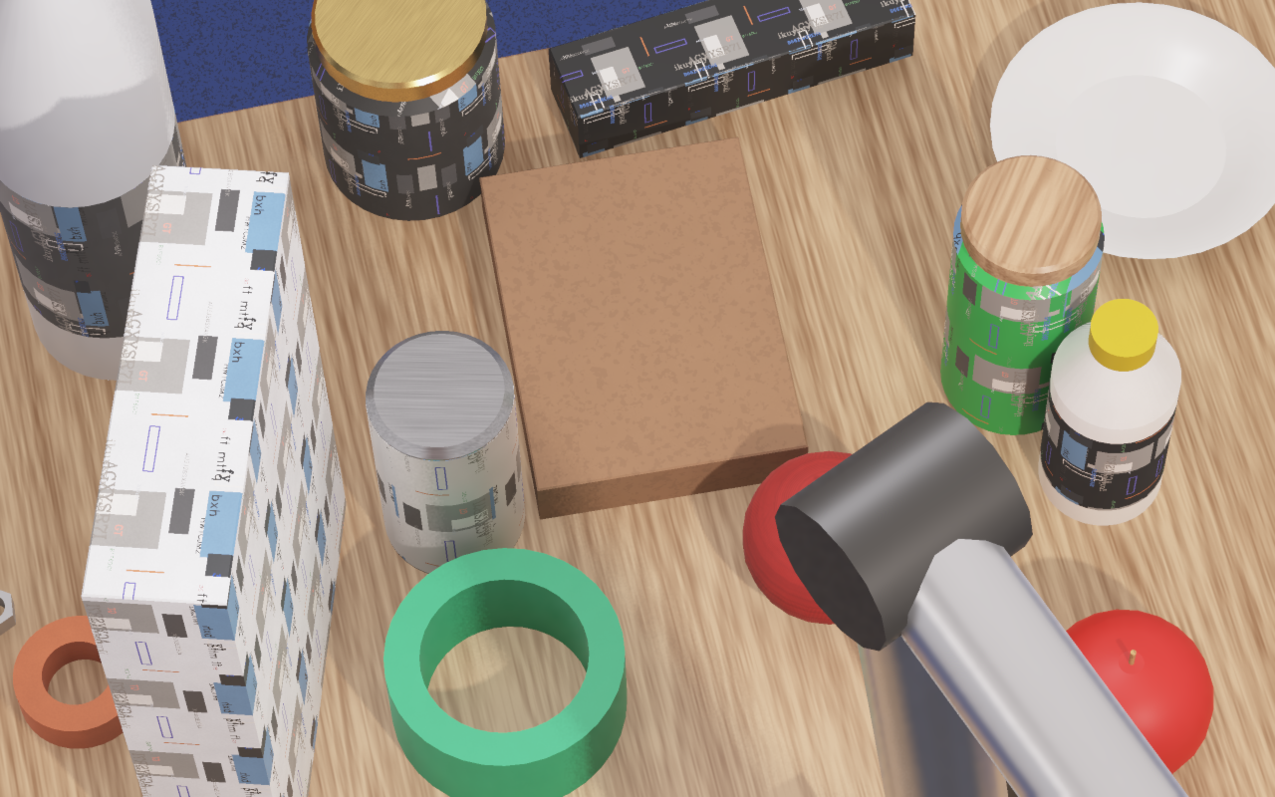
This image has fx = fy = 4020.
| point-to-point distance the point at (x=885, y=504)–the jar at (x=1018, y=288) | 0.54 m |
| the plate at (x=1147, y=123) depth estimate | 1.98 m |
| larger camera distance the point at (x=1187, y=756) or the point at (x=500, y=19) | the point at (x=500, y=19) |
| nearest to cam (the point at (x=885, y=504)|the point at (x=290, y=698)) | the point at (x=885, y=504) |
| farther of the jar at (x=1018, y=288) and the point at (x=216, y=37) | the point at (x=216, y=37) |
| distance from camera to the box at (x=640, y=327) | 1.90 m |
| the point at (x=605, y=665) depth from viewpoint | 1.79 m |
